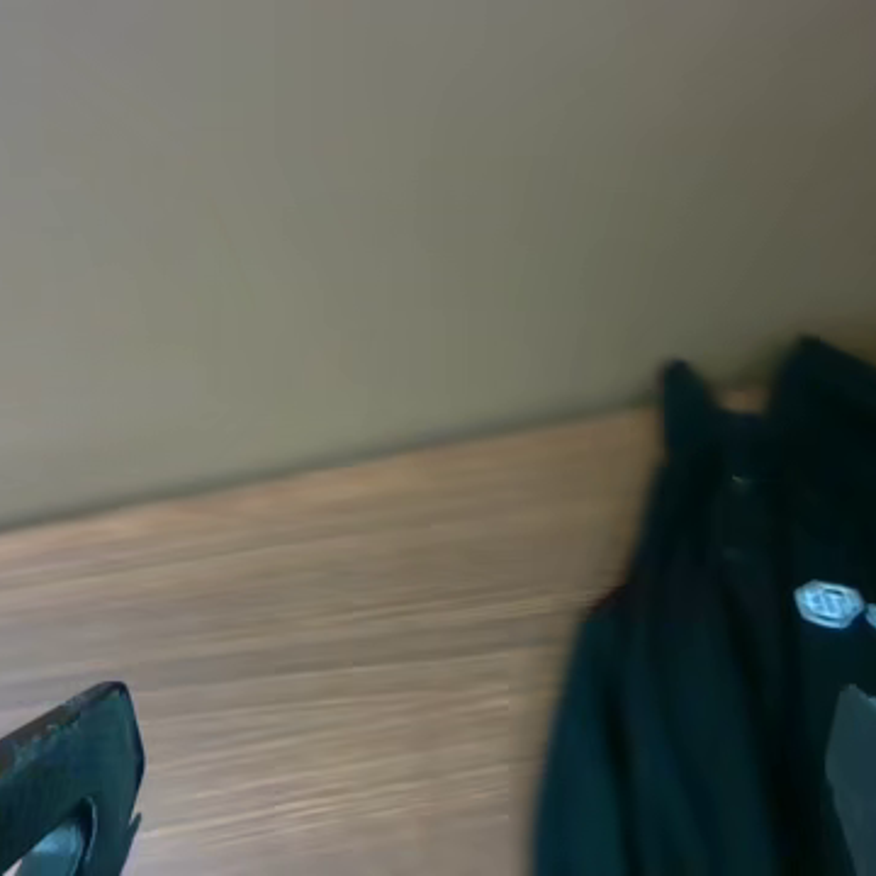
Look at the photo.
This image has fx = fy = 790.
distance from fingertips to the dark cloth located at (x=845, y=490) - 0.33 meters
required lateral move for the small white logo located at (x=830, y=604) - right
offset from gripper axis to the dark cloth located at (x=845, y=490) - right 0.17 meters and down 0.11 meters
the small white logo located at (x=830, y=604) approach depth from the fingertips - 0.21 meters
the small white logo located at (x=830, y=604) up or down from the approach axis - down
